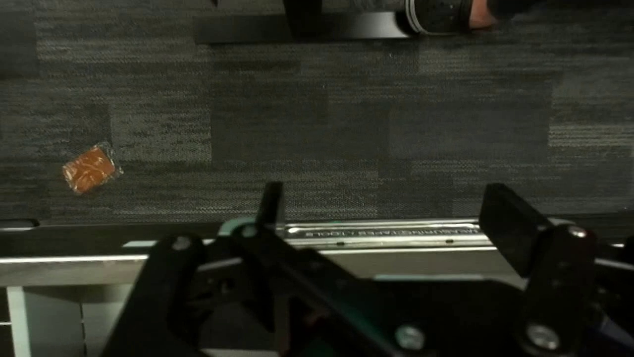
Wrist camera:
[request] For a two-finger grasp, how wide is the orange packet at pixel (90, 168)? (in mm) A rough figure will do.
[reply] 119 mm
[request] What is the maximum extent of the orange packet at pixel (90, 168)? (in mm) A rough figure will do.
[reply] 176 mm
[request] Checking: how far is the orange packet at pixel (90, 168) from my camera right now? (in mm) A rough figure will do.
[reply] 1197 mm
